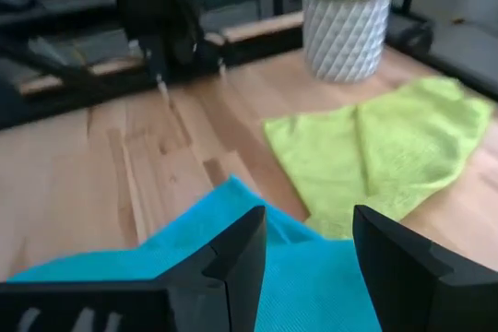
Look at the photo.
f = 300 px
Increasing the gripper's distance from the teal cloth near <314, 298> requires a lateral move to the left.
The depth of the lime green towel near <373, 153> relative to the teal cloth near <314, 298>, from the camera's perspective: farther.
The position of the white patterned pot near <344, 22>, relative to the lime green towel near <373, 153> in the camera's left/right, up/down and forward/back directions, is 2.0 centimetres to the left, 19.3 centimetres up and 6.9 centimetres forward.
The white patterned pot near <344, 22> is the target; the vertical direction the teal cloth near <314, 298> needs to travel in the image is up.
